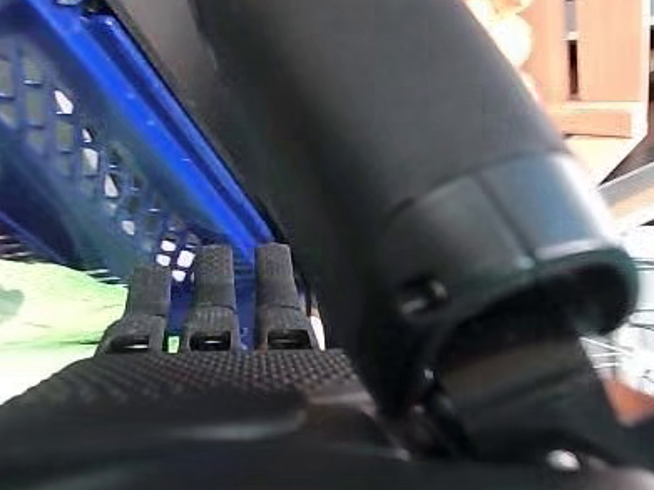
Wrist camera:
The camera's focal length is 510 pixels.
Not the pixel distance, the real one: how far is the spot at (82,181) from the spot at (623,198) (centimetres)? 48.4
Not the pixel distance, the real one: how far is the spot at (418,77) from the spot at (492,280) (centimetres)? 2.5
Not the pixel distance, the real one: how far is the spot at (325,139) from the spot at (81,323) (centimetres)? 41.5
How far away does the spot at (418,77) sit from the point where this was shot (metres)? 0.062
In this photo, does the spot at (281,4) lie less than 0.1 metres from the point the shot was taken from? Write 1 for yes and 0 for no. 1
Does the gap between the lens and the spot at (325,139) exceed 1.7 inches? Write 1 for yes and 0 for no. 1
